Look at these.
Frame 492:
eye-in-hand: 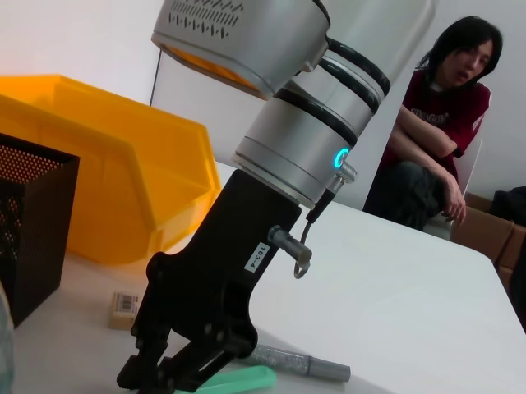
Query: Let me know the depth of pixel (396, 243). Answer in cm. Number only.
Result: 70.1
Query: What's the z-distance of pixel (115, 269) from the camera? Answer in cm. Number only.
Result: 44.7
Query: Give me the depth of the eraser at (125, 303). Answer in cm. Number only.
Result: 38.1
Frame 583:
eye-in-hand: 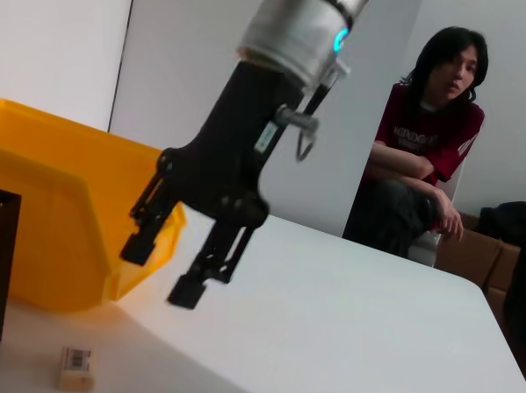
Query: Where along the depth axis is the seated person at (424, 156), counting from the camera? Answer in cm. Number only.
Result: 178.6
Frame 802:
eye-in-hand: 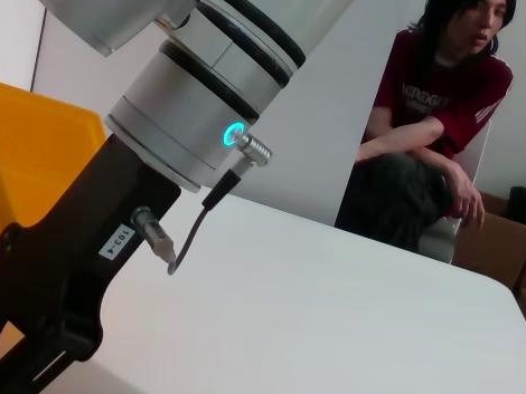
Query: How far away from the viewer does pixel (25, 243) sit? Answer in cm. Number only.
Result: 31.7
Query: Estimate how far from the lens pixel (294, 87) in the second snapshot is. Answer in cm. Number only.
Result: 29.6
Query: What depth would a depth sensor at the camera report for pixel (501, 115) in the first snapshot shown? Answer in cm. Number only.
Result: 273.2
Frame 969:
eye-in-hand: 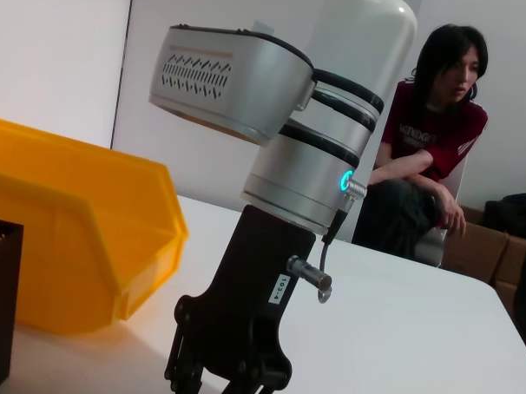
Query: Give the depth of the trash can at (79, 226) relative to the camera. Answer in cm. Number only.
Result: 36.4
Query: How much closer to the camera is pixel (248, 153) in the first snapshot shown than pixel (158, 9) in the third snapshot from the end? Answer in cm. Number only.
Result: 53.5
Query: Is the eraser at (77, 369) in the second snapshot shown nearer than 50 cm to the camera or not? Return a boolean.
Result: True
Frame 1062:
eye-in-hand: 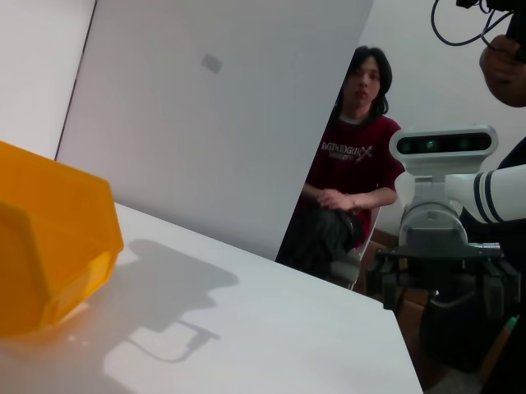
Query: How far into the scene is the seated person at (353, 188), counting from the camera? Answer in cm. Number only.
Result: 181.2
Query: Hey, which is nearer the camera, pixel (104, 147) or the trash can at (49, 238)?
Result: trash can at (49, 238)
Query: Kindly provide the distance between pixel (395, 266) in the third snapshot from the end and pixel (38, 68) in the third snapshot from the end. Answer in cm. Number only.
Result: 48.7
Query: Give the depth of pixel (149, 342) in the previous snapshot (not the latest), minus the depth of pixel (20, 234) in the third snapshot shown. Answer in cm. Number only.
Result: 10.3
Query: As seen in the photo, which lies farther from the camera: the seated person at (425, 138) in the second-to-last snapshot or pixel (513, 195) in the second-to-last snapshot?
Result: pixel (513, 195) in the second-to-last snapshot
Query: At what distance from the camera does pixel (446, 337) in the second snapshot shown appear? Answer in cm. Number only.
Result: 56.6
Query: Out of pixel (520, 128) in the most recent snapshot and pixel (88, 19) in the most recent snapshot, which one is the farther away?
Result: pixel (520, 128) in the most recent snapshot
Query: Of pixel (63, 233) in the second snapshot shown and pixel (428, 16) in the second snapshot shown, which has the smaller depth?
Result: pixel (63, 233) in the second snapshot shown
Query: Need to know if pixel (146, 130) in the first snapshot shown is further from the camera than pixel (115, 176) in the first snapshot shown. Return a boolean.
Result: True
